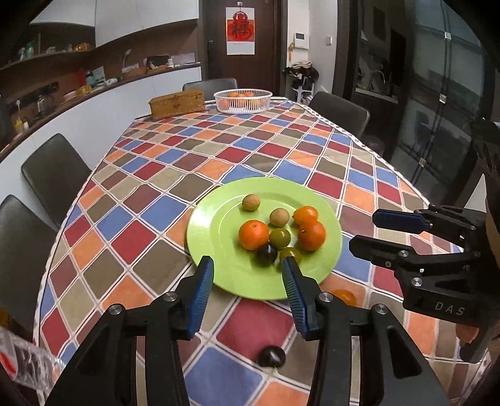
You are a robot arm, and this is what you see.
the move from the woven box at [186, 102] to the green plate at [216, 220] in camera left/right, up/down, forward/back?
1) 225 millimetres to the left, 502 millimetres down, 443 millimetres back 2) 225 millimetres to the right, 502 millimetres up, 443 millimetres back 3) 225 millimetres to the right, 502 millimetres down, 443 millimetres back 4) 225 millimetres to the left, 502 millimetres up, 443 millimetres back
3) 225 millimetres to the right, 502 millimetres down, 443 millimetres back
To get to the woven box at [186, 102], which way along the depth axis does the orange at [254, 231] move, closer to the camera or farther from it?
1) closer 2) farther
2) farther
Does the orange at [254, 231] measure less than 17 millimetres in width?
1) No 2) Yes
1) No
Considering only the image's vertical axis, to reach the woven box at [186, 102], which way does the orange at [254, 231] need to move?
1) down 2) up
2) up
